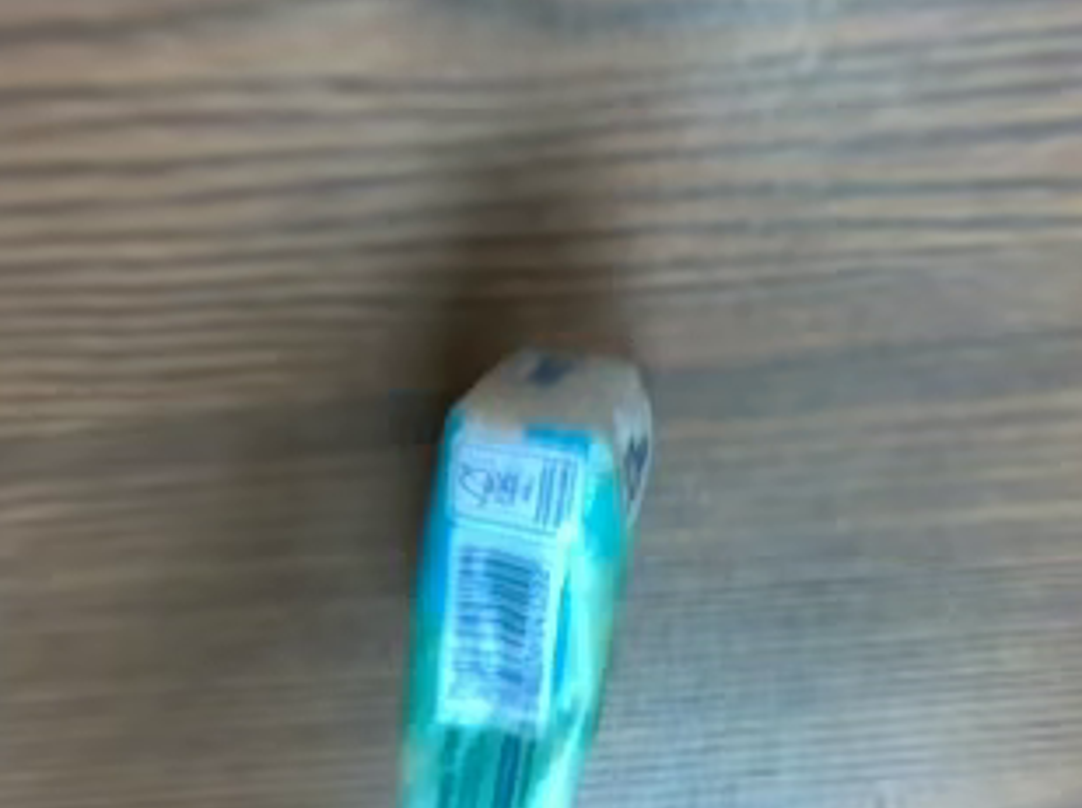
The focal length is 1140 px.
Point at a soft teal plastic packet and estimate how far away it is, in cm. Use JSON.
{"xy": [548, 438], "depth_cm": 15.1}
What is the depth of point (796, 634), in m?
0.219
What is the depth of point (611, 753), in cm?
22.8
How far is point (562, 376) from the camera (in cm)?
17.5
